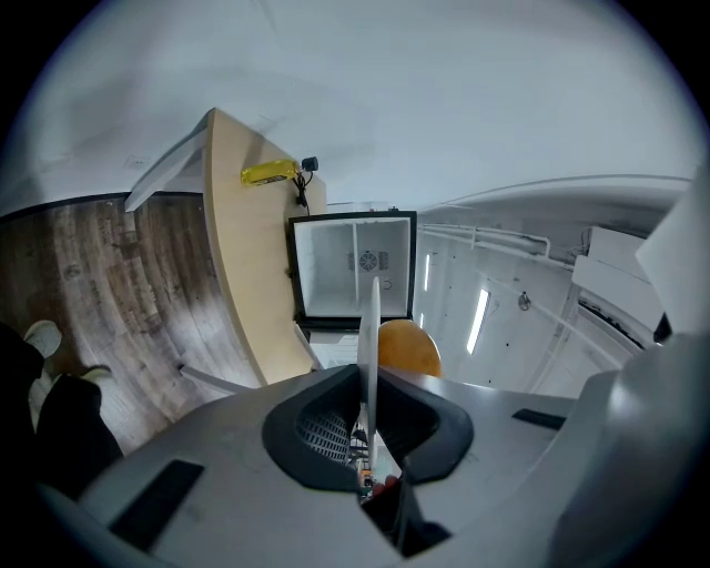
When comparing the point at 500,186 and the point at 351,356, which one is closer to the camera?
the point at 351,356

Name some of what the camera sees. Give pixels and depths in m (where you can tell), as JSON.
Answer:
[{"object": "plate", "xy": [375, 333]}, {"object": "roll", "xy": [409, 346], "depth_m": 0.133}]

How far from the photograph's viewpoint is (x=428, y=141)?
48.2 cm

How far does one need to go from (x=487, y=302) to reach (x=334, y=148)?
2.609 m

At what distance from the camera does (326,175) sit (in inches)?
35.18

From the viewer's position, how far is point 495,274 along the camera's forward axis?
260.1 centimetres

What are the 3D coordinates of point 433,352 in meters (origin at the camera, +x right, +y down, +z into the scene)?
(0.067, 0.060, 0.133)

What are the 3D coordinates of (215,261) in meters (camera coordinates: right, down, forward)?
(-0.318, -0.051, 0.310)

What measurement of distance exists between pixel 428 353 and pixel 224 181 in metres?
0.487

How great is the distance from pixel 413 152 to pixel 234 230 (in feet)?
2.424

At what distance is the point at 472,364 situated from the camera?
331.5 cm

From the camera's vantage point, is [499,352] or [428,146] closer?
[428,146]

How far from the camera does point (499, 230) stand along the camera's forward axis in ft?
5.358

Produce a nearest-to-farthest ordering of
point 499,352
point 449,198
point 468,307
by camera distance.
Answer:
point 449,198, point 499,352, point 468,307

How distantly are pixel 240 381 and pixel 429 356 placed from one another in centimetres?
155.8

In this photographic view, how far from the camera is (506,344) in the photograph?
229.2 centimetres

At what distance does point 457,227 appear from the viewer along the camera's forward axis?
263.3 centimetres

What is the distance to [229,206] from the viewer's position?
31.1cm
